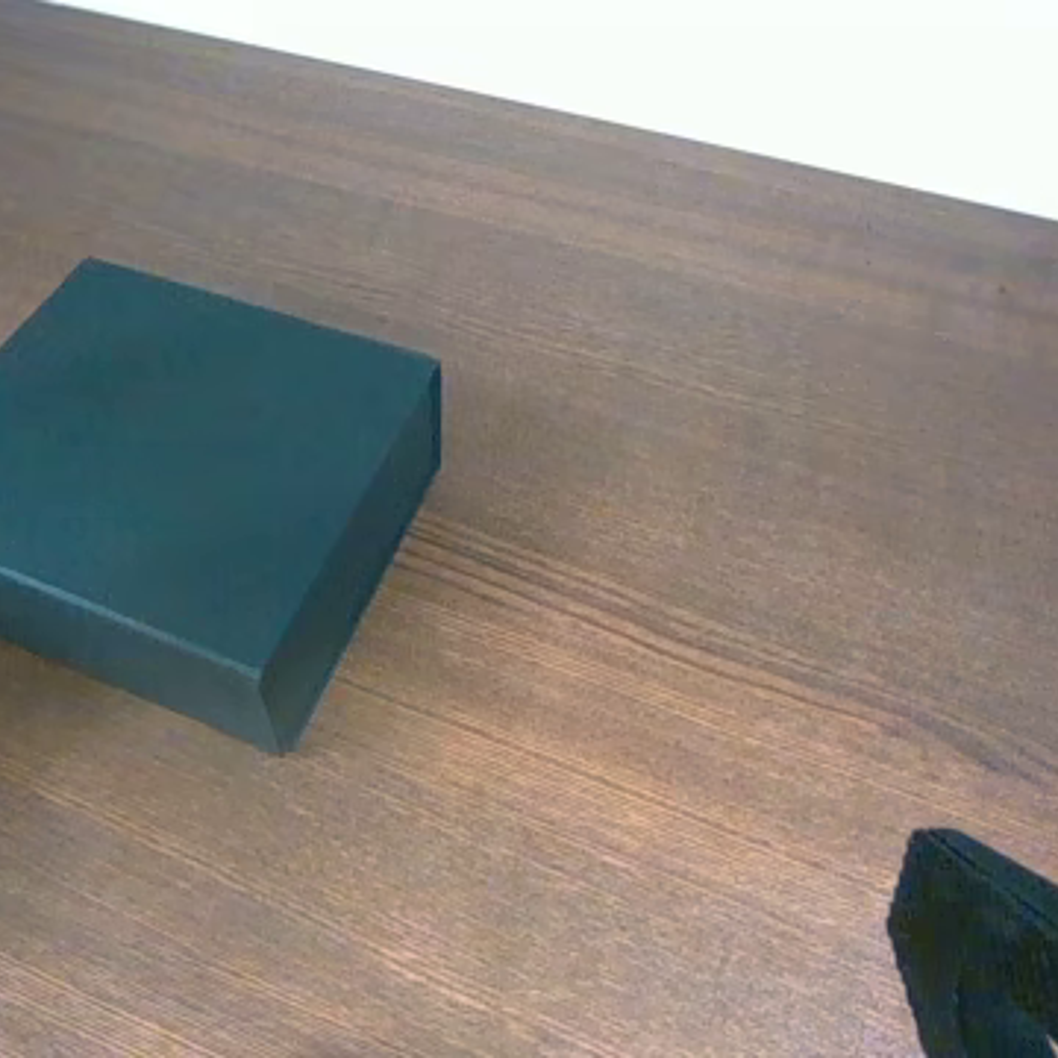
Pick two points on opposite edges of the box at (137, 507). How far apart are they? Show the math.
Real span ≈ 19.2 cm
Opposite edges: (72, 664), (224, 298)
Apparent span = √((224 - 72)² + (664 - 298)²) = 396 px
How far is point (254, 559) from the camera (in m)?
0.394
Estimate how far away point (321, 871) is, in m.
0.404
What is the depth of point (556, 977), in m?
0.380
